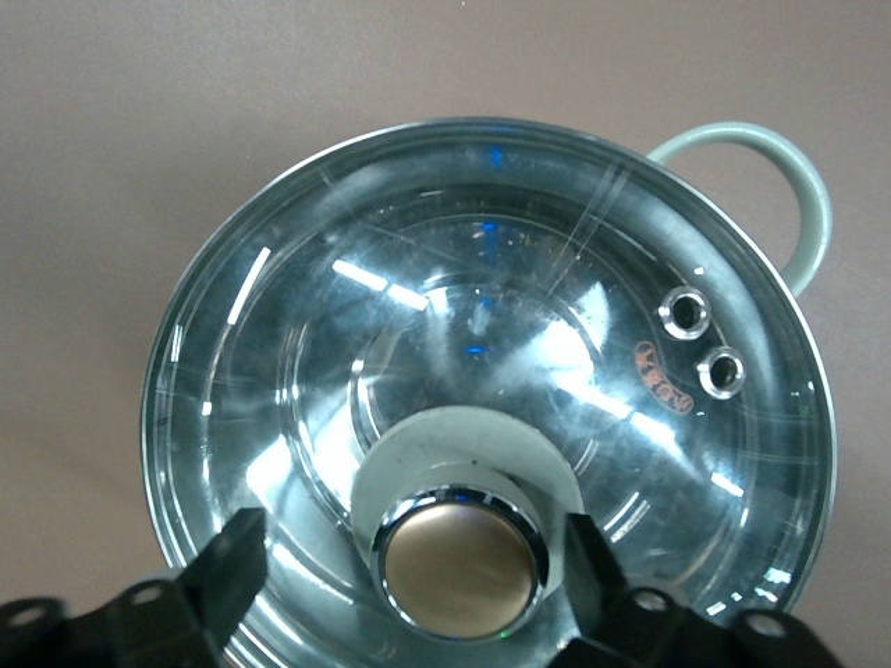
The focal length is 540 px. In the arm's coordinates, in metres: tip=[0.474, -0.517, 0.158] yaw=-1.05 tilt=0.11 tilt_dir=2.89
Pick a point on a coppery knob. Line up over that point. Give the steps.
Coppery knob: pixel (464, 565)
Spot straight below the gripper: (416, 543)
Offset right in the picture: about 0.017 m
Offset up in the picture: about 0.005 m (measured in the arm's xy plane; from this camera angle, the point appears below the landing spot)
Picture right, in the arm's axes = (cos(yaw), sin(yaw)) = (cos(-1.05), sin(-1.05)) = (0.498, -0.867)
Picture up, in the arm's axes = (-sin(yaw), cos(yaw)) = (0.867, 0.498)
Move = offset right * picture right + offset up * picture up = 0.017 * (0.498, -0.867) + 0.005 * (0.867, 0.498) = (0.013, -0.012) m
New position = tip + move = (0.474, -0.517) + (0.013, -0.012) = (0.487, -0.529) m
Distance to move = sqrt(0.013^2 + (-0.012)^2) = 0.018 m
Lined up before the move (within 0.02 m)? 0.018 < 0.02, so yes
